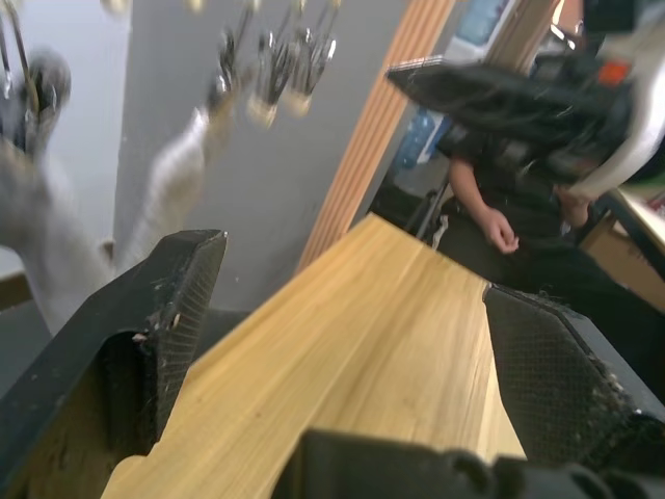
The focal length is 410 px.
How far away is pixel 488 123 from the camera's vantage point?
161 millimetres

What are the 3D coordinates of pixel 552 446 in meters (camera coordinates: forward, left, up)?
(0.075, -0.041, -0.036)

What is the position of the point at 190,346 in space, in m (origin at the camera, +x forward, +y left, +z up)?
(0.078, 0.027, -0.018)

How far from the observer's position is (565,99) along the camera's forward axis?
0.509ft

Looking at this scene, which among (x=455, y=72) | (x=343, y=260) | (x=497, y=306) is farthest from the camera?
(x=343, y=260)

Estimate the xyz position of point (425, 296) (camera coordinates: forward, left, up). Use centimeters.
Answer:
(54.5, -12.4, -6.2)

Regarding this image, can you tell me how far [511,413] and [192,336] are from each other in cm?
7.0

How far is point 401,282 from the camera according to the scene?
1.846ft

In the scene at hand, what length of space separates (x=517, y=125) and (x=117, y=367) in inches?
6.29

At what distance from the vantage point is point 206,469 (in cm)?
28.9

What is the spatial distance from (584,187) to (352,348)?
0.302m

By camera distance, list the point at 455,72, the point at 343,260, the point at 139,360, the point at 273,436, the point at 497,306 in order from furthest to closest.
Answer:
the point at 343,260 → the point at 273,436 → the point at 455,72 → the point at 497,306 → the point at 139,360

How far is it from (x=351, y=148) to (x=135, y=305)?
17.41 inches

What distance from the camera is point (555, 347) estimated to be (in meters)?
0.078

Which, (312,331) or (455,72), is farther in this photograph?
(312,331)

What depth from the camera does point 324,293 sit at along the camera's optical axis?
50.6 cm

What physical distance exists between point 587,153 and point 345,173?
351mm

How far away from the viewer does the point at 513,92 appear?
0.505 feet

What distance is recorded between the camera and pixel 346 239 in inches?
24.45

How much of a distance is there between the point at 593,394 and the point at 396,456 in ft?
0.134

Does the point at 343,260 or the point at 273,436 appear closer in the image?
the point at 273,436

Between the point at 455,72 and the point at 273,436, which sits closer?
the point at 455,72

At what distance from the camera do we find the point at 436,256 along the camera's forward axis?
0.649 m
